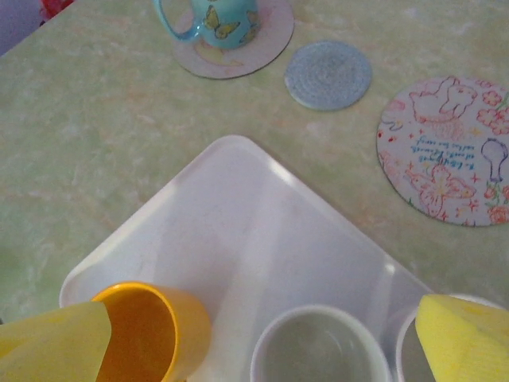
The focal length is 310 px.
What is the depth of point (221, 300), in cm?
30.7
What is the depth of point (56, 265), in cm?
34.8
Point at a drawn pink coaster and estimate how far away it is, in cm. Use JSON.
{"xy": [442, 142], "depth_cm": 33.6}
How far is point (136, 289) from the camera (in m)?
0.23
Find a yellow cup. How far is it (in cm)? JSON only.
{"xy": [160, 341], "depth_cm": 29.5}
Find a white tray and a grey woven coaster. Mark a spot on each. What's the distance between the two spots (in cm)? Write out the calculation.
White tray: pixel (235, 234), depth ≈ 33.0 cm
Grey woven coaster: pixel (328, 75), depth ≈ 38.5 cm
Offset across the image ≈ 22.1 cm
Depth offset = 38.5 - 33.0 = 5.5 cm
Distance = √(offset across the image² + depth offset²) = √(22.1² + 5.5²) = 22.8 cm
